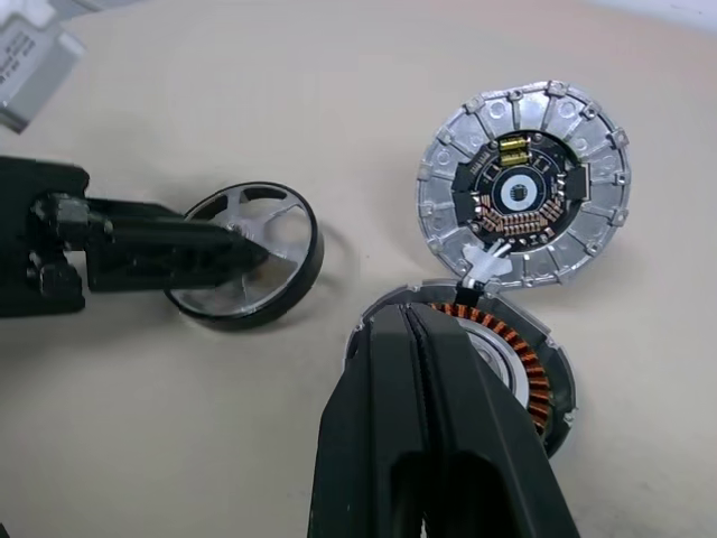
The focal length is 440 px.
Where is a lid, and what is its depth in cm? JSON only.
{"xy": [523, 173], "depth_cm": 18.8}
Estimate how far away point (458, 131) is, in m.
0.181
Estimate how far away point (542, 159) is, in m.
0.185
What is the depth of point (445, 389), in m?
0.066
